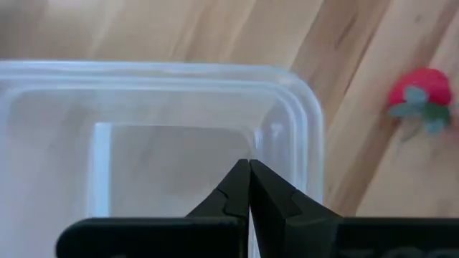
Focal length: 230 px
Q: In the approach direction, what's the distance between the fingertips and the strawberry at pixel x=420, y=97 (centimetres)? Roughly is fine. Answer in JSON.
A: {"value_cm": 6}
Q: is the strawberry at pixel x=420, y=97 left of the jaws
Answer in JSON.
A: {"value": false}
